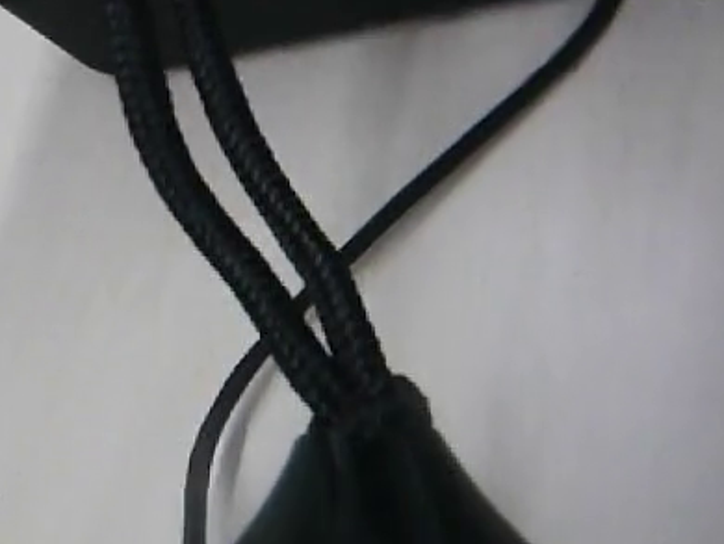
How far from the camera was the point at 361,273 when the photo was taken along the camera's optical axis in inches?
11.37

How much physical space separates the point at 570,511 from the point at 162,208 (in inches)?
6.60

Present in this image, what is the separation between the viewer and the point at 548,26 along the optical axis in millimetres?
290

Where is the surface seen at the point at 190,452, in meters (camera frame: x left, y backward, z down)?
(0.055, -0.291, 0.058)

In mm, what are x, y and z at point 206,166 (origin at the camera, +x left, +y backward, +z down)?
(53, -315, -36)

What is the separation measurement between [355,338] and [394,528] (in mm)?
42

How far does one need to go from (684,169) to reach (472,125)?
6.5 centimetres

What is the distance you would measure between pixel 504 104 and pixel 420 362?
0.084 metres

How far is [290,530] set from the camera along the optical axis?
3.49 inches

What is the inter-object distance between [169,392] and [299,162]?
8.7 cm

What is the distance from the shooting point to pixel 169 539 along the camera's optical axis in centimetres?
28.5

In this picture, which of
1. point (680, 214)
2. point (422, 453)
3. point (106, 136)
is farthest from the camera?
point (106, 136)

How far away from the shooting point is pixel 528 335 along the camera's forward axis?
0.269 meters

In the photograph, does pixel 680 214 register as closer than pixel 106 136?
Yes

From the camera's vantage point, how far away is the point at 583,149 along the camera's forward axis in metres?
0.279

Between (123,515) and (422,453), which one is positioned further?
(123,515)

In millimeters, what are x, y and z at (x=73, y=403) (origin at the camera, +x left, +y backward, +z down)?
(97, -308, 44)

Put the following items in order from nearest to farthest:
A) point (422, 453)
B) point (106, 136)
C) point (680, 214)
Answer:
1. point (422, 453)
2. point (680, 214)
3. point (106, 136)

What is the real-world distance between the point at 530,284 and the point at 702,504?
7.7 centimetres

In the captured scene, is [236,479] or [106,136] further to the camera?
[106,136]

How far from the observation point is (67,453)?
11.94 inches

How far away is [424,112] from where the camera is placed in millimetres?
297

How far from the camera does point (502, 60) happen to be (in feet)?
0.961
